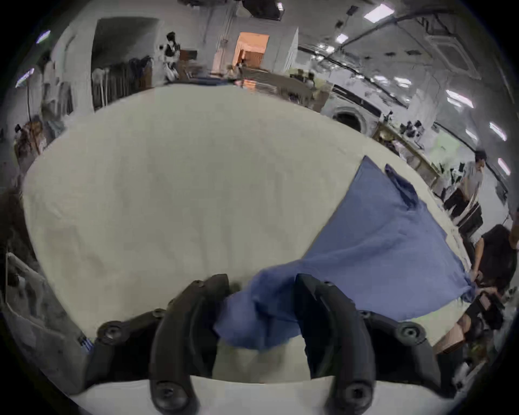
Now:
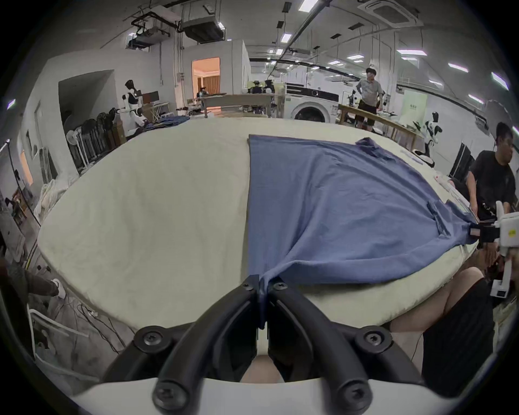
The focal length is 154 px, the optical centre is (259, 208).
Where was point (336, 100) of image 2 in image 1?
[377, 115]
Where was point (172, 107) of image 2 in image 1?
[207, 70]
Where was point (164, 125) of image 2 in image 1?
[196, 83]
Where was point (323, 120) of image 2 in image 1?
[359, 129]
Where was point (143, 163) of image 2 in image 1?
[161, 114]
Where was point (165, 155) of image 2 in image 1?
[191, 111]
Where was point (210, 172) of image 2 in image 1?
[249, 149]
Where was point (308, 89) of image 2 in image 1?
[354, 95]
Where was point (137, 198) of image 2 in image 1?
[140, 157]
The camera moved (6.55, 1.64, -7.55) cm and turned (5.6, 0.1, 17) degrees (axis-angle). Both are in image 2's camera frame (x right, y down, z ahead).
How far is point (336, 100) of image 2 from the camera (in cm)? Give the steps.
Match in image 1: (377, 115)
Lens distortion: too large to triangulate
Depth ≈ 122.6 cm
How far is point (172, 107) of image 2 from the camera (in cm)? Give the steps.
Match in image 1: (207, 70)
Lens distortion: too large to triangulate
Depth ≈ 429.5 cm
